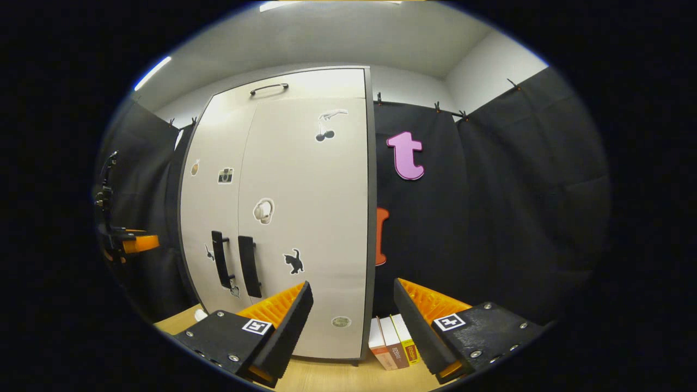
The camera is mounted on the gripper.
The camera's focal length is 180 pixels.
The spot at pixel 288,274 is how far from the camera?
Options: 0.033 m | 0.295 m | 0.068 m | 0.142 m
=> 0.295 m
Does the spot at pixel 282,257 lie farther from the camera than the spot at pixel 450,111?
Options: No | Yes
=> No
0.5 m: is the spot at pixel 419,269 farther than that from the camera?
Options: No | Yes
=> Yes
